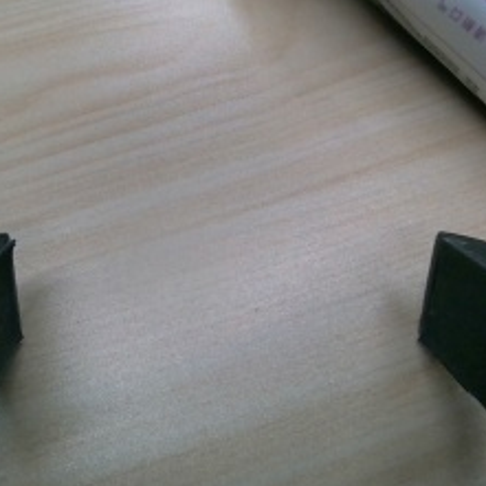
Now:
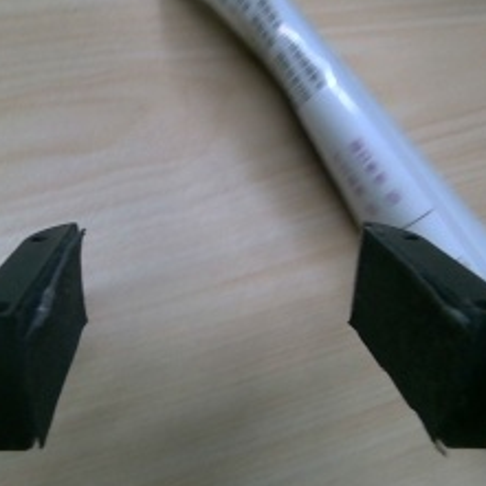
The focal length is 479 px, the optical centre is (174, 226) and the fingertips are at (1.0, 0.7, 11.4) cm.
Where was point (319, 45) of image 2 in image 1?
out of view
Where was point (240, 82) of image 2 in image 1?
out of view
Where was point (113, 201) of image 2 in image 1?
[170, 113]
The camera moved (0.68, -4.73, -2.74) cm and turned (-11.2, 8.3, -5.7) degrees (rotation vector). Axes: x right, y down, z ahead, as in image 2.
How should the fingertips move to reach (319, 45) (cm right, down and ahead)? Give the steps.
Same point in image 1: out of view, so can't triangulate
Estimated depth ≈ 13.5 cm
Right of the camera = (x - centre x) · depth / focal length = (319 - 174) · 13.5 / 479 = 4.1 cm
Down from the camera = (y - centre y) · depth / focal length = (45 - 226) · 13.5 / 479 = -5.1 cm
Offset = (right, down, depth) - fingertips = (4.1, -5.1, 13.5) - (1.0, 0.7, 11.4) = (3.1, -5.8, 2.1) cm
Is that point where the fingertips would close? no
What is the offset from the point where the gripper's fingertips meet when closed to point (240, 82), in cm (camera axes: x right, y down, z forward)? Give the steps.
Same point in image 1: out of view, so can't triangulate
Estimated depth ≈ 16.3 cm
Right of the camera = (x - centre x) · depth / focal length = (240 - 174) · 16.3 / 479 = 2.2 cm
Down from the camera = (y - centre y) · depth / focal length = (82 - 226) · 16.3 / 479 = -4.9 cm
Offset = (right, down, depth) - fingertips = (2.2, -4.9, 16.3) - (1.0, 0.7, 11.4) = (1.2, -5.6, 4.9) cm
Is that point where the fingertips would close? no
